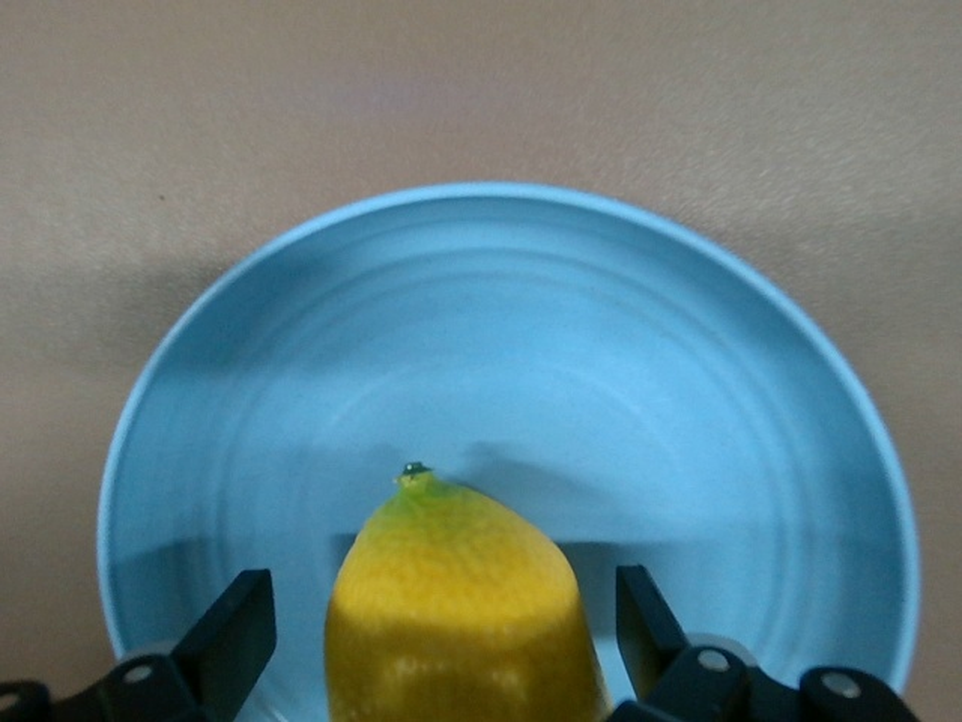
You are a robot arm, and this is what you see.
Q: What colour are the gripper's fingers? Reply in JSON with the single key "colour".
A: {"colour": "black"}
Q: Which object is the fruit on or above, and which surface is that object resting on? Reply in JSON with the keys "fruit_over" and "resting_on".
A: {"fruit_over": "plate", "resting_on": "table"}
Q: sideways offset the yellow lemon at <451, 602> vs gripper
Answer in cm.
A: right by 0.4
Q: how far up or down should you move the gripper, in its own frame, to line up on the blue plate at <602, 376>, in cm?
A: up by 5.8
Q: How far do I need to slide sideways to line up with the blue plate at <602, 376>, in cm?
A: right by 4.1
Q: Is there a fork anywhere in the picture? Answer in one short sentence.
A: No, there is no fork in the picture.
